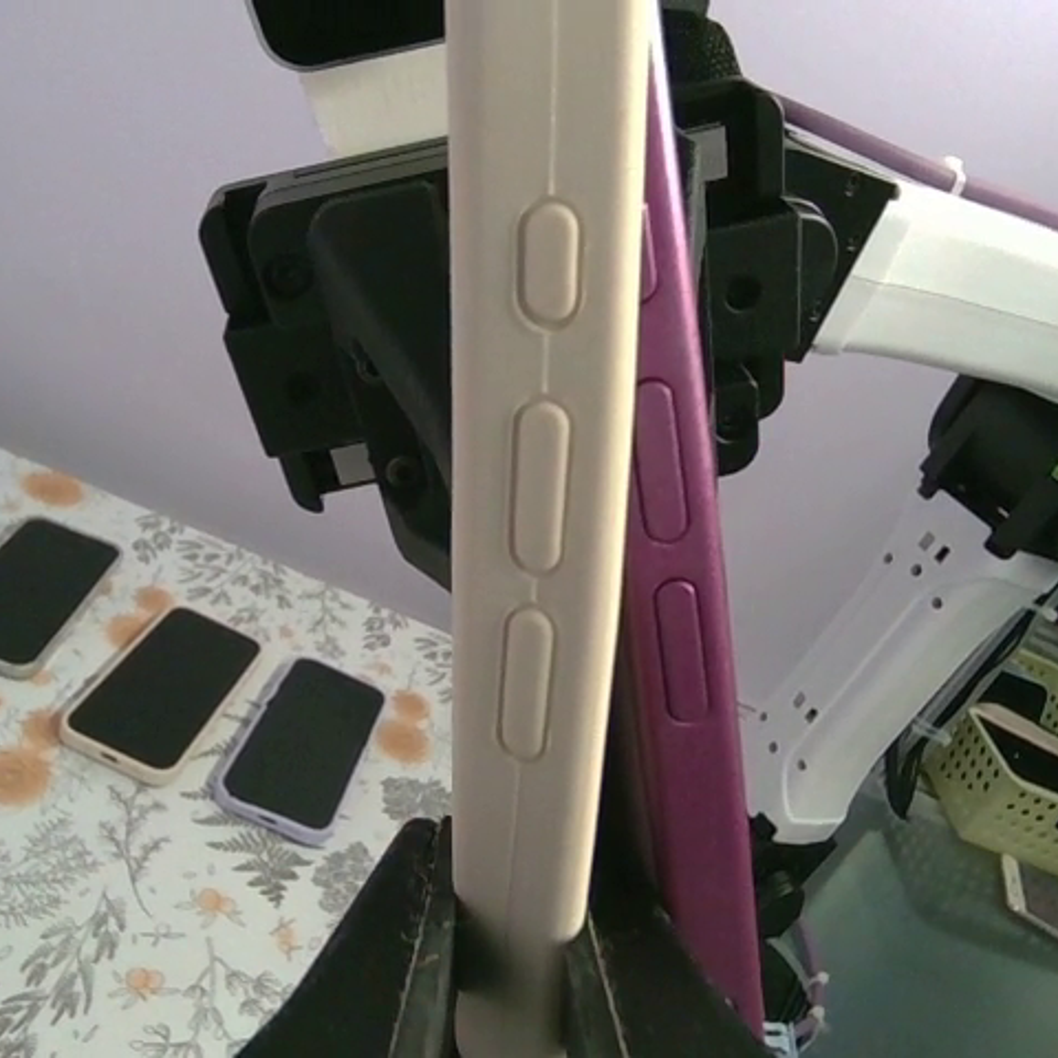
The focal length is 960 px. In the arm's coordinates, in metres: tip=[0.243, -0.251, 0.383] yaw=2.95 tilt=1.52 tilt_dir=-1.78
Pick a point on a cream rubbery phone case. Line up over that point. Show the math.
Cream rubbery phone case: pixel (547, 56)
Where the gripper would land: (509, 871)
Offset right in the image ≈ -0.026 m (measured in the arm's xy plane; from this camera angle, the point appears right of the landing spot)
Offset up in the image ≈ -0.009 m (measured in the arm's xy plane; from this camera angle, the point appears above the landing spot)
Image right, in the arm's axes = (cos(yaw), sin(yaw)) = (cos(2.95), sin(2.95)) = (-0.982, 0.190)
Image up, in the arm's axes = (-sin(yaw), cos(yaw)) = (-0.190, -0.982)
Move = offset right * image right + offset up * image up = -0.026 * (-0.982, 0.190) + (-0.009) * (-0.190, -0.982) = (0.027, 0.004) m
Goal = tip + move = (0.243, -0.251) + (0.027, 0.004) = (0.270, -0.247) m
Length of the move = sqrt(0.027^2 + 0.004^2) = 0.027 m
Lined up before moving (within 0.02 m)? 0.027 >= 0.02, so no
